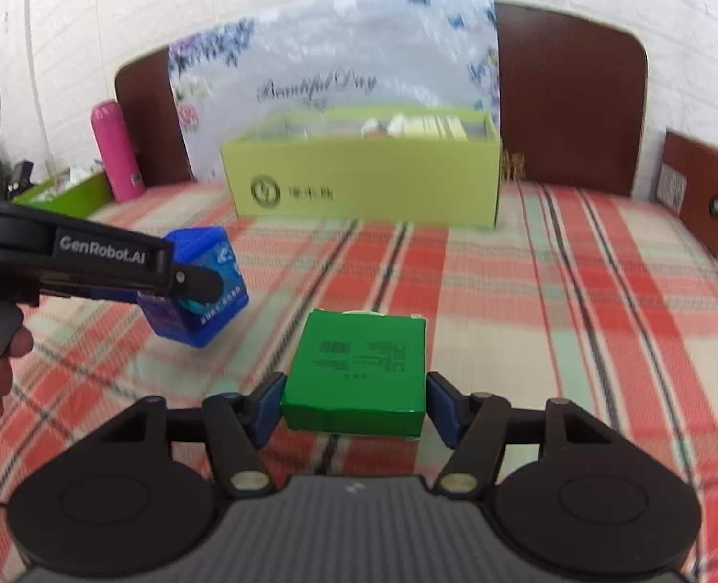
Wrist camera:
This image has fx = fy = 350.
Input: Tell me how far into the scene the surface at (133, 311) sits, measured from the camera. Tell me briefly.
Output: 27.2 cm from the camera.
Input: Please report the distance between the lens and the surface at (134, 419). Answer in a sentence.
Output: The camera is 7.3 cm from the surface at (134, 419).
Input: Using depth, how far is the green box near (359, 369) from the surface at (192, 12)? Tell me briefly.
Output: Roughly 60.4 cm.
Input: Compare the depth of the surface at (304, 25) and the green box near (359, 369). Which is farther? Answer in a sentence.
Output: I think the surface at (304, 25).
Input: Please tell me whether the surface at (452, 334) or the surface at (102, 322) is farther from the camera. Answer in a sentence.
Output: The surface at (102, 322) lies farther out.
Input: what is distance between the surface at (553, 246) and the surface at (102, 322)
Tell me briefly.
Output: Just about 42.1 cm.
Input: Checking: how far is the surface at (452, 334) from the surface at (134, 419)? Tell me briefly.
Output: Best guess: 19.2 cm.
